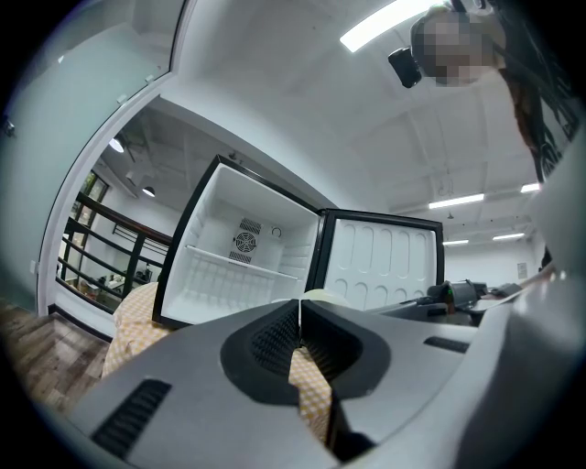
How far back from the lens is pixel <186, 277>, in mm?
About 407mm
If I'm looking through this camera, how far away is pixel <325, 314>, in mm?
About 82mm
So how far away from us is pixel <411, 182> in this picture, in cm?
About 277.4cm
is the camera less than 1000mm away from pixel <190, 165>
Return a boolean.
False
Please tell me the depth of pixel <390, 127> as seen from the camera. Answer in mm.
About 1895mm
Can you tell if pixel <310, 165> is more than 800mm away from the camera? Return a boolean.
True
